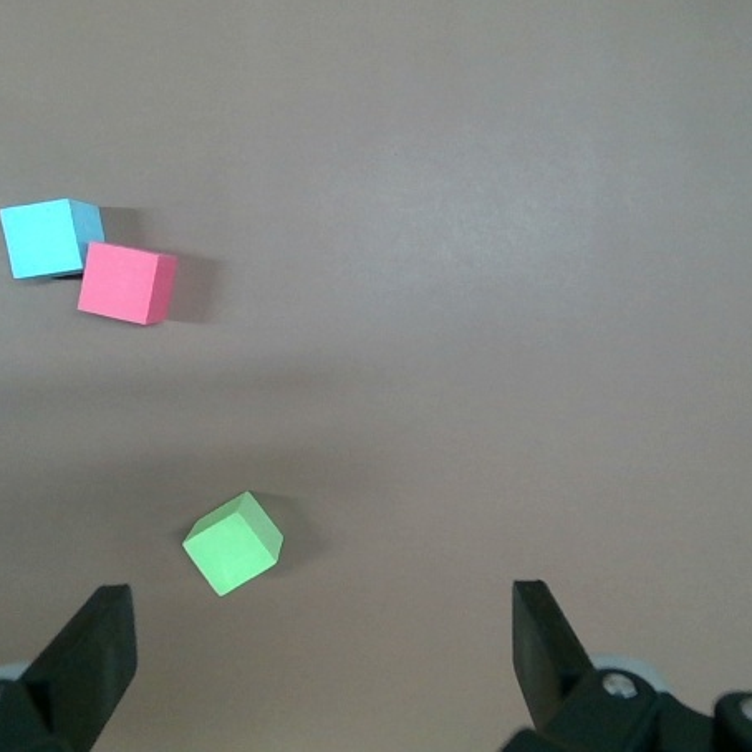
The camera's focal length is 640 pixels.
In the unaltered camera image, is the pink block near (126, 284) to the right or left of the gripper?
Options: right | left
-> left
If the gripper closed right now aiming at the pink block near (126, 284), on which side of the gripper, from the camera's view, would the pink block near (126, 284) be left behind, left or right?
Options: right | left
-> left
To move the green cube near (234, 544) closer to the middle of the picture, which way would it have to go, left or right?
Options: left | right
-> right
